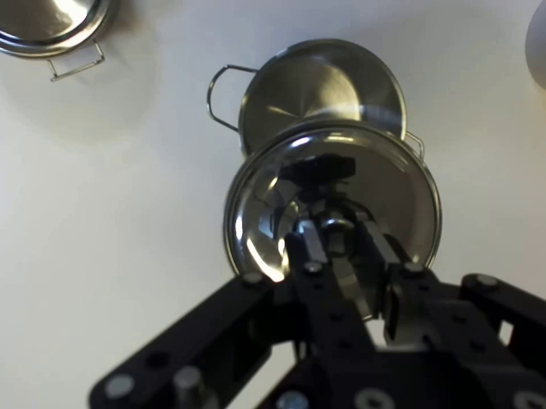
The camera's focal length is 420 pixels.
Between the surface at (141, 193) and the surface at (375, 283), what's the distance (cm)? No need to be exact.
21
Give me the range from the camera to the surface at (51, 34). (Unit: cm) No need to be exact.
23
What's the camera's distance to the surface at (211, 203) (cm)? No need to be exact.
31
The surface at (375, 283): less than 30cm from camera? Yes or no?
Yes
